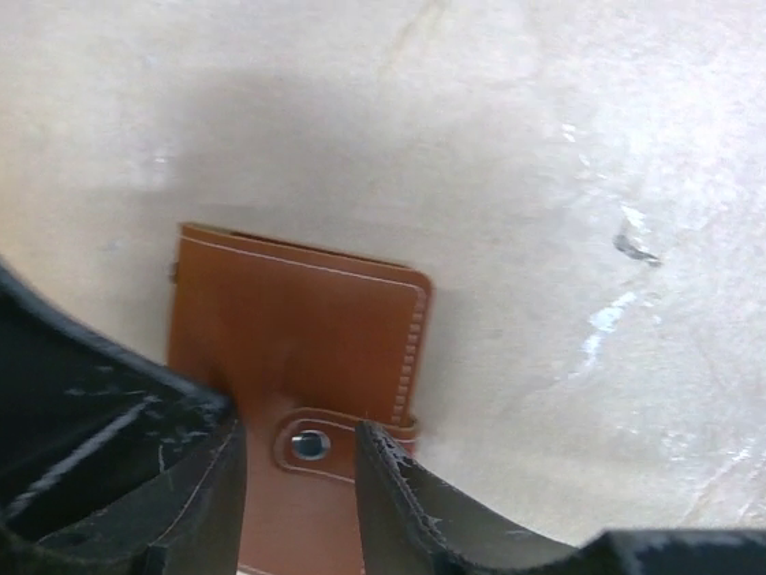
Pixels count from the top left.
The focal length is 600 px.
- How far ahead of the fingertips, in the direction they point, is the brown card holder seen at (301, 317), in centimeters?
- 3.4 centimeters.
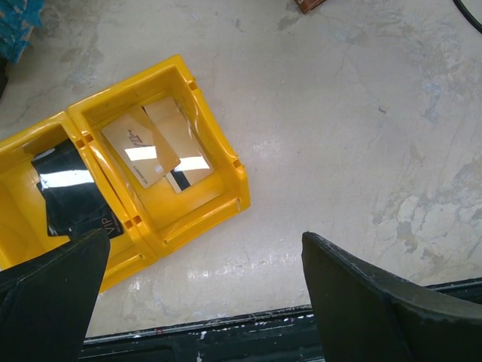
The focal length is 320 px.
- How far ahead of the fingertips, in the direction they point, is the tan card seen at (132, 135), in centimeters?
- 21.3 centimeters.
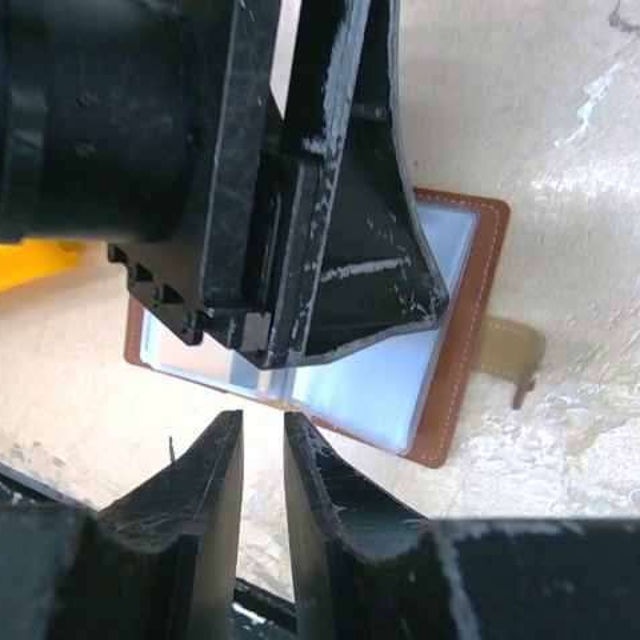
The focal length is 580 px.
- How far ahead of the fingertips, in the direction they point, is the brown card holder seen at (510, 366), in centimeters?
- 5.4 centimeters.
